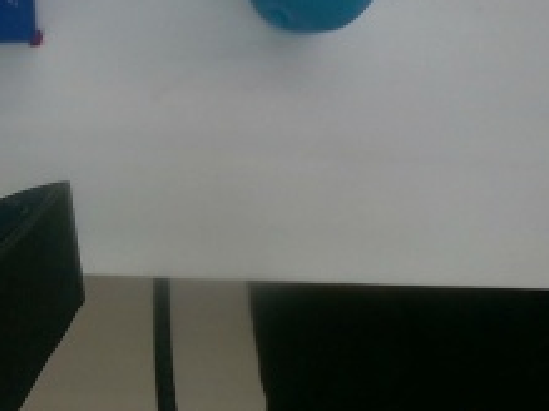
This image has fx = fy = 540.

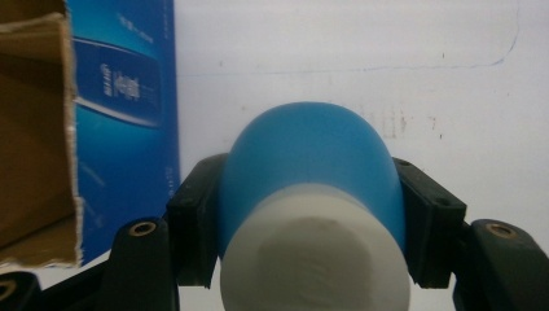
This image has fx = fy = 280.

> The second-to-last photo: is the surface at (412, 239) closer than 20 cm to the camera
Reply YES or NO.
NO
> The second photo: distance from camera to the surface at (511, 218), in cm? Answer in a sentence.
Relative to the camera, the surface at (511, 218) sits at a depth of 31.6 cm.
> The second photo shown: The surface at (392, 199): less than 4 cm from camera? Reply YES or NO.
NO
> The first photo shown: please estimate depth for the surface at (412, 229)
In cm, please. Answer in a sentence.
The distance between the lens and the surface at (412, 229) is 34.3 cm.
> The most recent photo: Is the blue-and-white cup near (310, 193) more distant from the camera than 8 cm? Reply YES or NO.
NO
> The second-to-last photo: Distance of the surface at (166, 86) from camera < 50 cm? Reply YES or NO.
YES
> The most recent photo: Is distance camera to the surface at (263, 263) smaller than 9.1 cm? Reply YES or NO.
YES
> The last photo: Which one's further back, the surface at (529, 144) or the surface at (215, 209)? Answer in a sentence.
In terms of distance to the camera, between the surface at (529, 144) and the surface at (215, 209) the larger belongs to the surface at (529, 144).
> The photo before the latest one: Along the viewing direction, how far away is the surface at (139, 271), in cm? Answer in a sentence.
Looking through the camera, the surface at (139, 271) is about 34.6 cm away.
